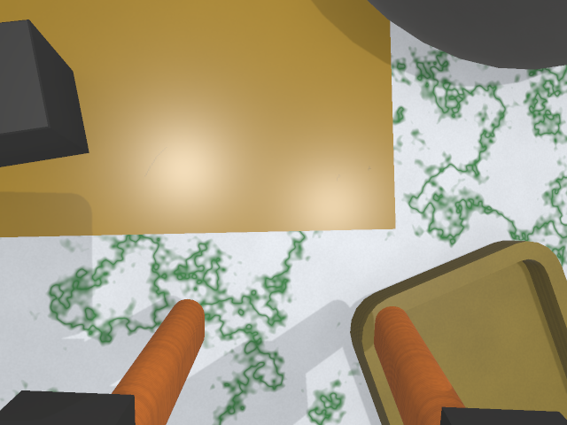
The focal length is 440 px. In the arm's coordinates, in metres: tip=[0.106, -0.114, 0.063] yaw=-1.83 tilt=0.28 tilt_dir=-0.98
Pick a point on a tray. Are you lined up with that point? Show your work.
Tray: pixel (481, 328)
Spot straight below the gripper: (278, 313)
Error right in the image: about 0.076 m
Error up in the image: about -0.006 m
Image right, in the arm's axes = (cos(yaw), sin(yaw)) = (cos(-1.83), sin(-1.83)) = (-0.256, -0.967)
Image up, in the arm's axes = (-sin(yaw), cos(yaw)) = (0.967, -0.256)
Move = error right * image right + error up * image up = 0.076 * (-0.256, -0.967) + (-0.006) * (0.967, -0.256) = (-0.025, -0.072) m
Goal = tip + move = (0.106, -0.114) + (-0.025, -0.072) = (0.081, -0.186) m
Length of the move = sqrt((-0.025)^2 + (-0.072)^2) = 0.076 m
Lined up (within 0.02 m)? 0.076 >= 0.02, so no
